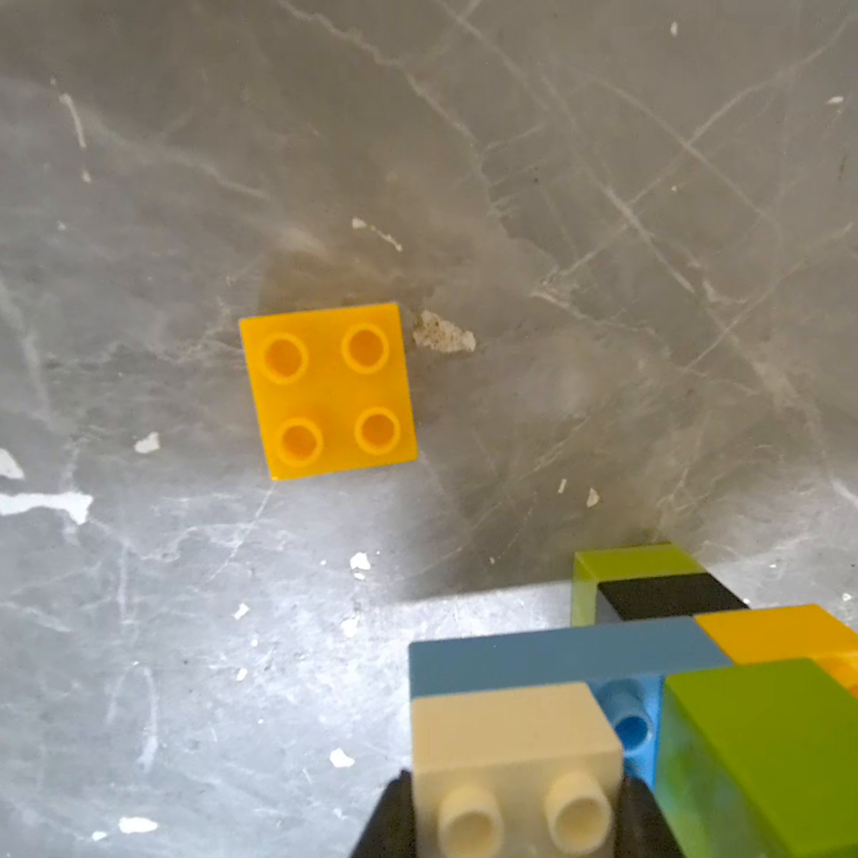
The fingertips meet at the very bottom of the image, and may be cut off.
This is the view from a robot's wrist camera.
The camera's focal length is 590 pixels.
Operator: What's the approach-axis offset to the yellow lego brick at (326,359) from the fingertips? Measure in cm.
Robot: 5.7 cm
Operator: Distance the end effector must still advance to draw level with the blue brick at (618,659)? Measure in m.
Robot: 0.026 m
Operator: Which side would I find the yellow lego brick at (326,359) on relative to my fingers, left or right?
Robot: left
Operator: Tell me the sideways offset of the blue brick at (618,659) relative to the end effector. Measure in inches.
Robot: 0.9 in to the right
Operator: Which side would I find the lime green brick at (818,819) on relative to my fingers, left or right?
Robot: right
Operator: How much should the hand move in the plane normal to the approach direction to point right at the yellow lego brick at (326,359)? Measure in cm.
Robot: 3.6 cm to the left; 5.5 cm up
